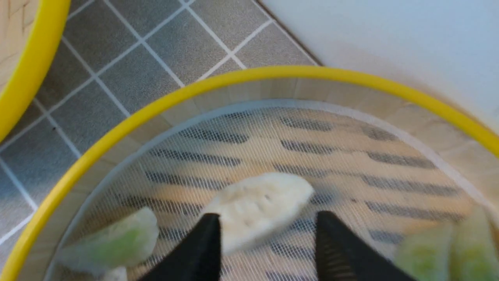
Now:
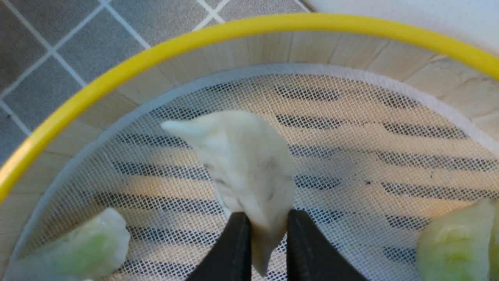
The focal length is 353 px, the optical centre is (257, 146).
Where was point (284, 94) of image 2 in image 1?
[288, 123]
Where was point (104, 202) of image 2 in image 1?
[135, 204]
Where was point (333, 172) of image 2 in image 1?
[325, 190]
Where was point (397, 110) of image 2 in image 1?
[378, 141]
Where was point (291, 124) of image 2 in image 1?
[293, 148]
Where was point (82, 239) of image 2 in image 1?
[120, 232]
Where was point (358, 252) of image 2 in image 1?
hidden
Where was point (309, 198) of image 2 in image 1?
[305, 211]
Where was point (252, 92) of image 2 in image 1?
[262, 120]
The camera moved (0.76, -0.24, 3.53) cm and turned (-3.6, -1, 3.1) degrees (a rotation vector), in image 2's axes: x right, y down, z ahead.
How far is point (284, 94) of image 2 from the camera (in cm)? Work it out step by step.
Same point in image 1: (288, 123)
Lens distortion: small
Corrected for the turn = (288, 123) rotated by (3.6, 1, -3.1) degrees = (293, 99)
Disparity in x = 293 - 284 = 9 px, too small to triangulate
Estimated depth ≈ 16.5 cm
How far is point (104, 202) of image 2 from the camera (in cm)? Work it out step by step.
Same point in image 1: (135, 204)
Lens distortion: small
Corrected for the turn = (135, 204) rotated by (3.6, 1, -3.1) degrees = (146, 187)
Disparity in x = 146 - 104 = 42 px
Pixels from centre = 146 - 257 = -111 px
Depth = (focal length · move right - pixels from centre · move ahead) / disparity = (353 · 0.76 - (-111) · 3.53) / 42 = (268.28 - (-391.83)) / 42 = 660.11 / 42 = 15.7 cm
